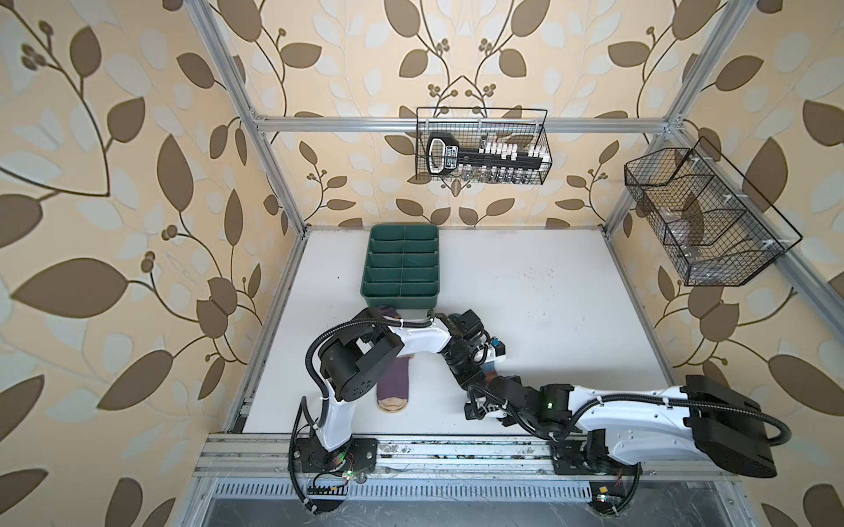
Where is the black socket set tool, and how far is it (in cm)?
(445, 156), 85.2 cm
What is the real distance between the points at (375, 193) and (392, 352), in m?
0.762
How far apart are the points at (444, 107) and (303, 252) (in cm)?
69.3
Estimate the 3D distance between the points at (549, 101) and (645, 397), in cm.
76.7
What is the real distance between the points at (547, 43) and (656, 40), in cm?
26.3
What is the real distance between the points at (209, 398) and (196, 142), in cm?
60.2
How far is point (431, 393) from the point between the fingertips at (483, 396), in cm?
13.2
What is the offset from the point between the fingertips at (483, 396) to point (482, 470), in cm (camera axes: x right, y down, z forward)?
-1.7, 13.2, -9.1
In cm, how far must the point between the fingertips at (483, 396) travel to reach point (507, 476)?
17.6
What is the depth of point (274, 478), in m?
0.729
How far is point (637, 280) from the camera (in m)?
1.122
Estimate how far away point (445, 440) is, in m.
0.779
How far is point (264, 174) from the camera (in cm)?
104.9
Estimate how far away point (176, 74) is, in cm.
70.0
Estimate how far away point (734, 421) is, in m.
0.455
